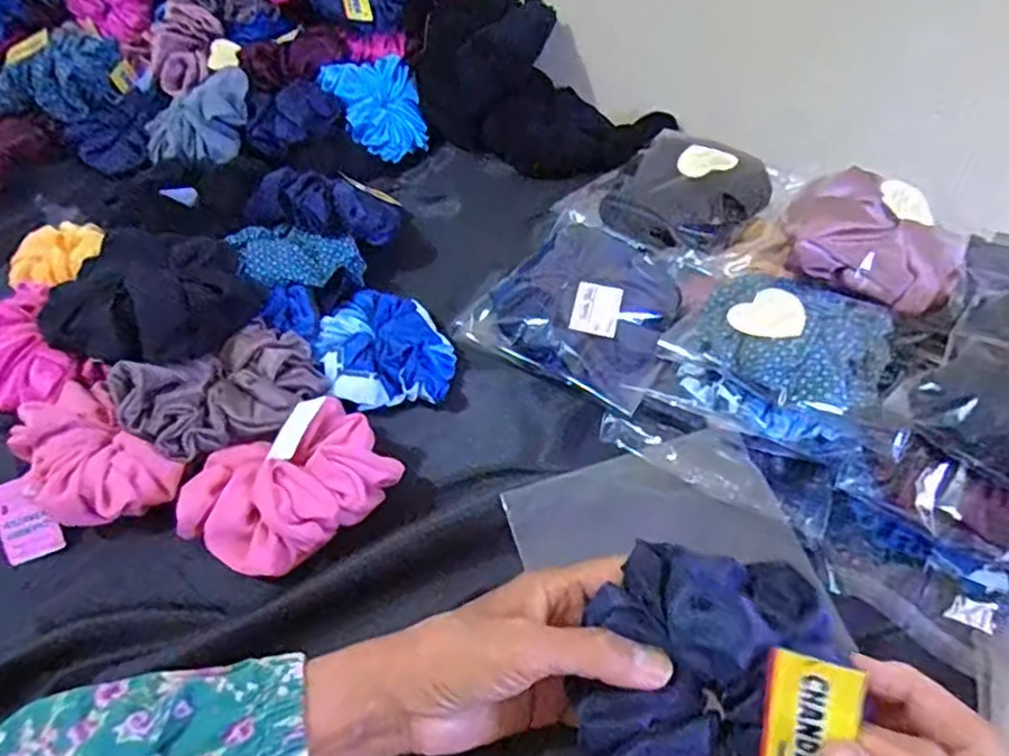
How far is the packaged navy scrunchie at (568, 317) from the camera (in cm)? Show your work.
Endpoints: (477, 300), (652, 382)
Physical size ~ 14.2 cm
Size in the image = sqrt((652 - 477)**2 + (382 - 300)**2) = 193 px
Focal length ~ 700 px
Distance = focal length * physical size / size in the image = 700 * 14.2 / 193 = 51.5 cm
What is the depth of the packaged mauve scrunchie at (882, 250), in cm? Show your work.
Endpoints: (784, 210), (959, 277)
Physical size ~ 12.9 cm
Size in the image = sqrt((959 - 784)**2 + (277 - 210)**2) = 187 px
Distance = focal length * physical size / size in the image = 700 * 12.9 / 187 = 48.3 cm
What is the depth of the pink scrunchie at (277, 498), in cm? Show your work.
Endpoints: (183, 538), (360, 413)
Physical size ~ 12.8 cm
Size in the image = sqrt((360 - 183)**2 + (538 - 413)**2) = 217 px
Distance = focal length * physical size / size in the image = 700 * 12.8 / 217 = 41.3 cm
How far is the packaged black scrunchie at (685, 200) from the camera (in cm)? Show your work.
Endpoints: (605, 195), (771, 193)
Physical size ~ 13.5 cm
Size in the image = sqrt((771 - 605)**2 + (195 - 193)**2) = 166 px
Distance = focal length * physical size / size in the image = 700 * 13.5 / 166 = 56.9 cm
